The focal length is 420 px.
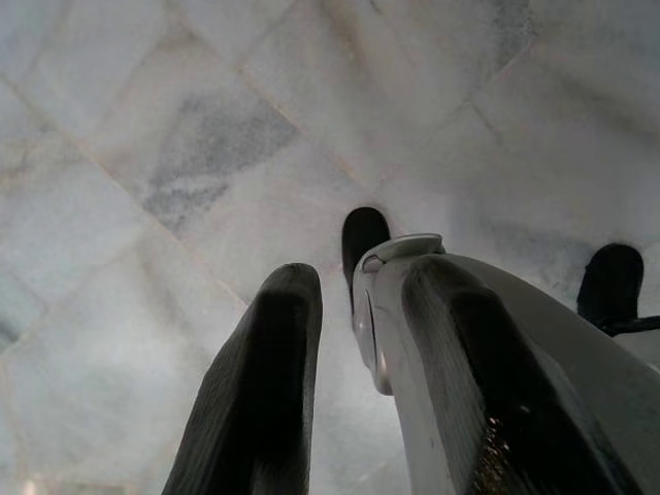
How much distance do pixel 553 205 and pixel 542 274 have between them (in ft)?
0.332

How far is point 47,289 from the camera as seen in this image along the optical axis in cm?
68.1

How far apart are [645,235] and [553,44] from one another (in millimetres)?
302

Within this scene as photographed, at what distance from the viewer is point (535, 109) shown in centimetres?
60.2

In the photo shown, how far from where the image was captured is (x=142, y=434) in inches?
26.87

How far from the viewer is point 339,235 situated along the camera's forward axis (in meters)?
0.631

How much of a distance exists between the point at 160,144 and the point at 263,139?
0.161 metres

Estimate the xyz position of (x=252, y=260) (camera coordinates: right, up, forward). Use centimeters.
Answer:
(-12.3, -2.0, 64.4)

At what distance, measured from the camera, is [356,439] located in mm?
649

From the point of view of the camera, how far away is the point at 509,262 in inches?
24.31

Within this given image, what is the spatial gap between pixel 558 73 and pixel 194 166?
1.799 feet

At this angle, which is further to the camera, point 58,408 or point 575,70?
point 58,408

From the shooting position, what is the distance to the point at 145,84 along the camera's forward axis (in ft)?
2.116

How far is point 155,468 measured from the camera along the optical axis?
685 millimetres

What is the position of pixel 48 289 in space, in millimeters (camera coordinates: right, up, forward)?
(-458, -67, 681)

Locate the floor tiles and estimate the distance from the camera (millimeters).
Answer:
[207, 156], 641 millimeters

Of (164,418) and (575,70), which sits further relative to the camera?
(164,418)
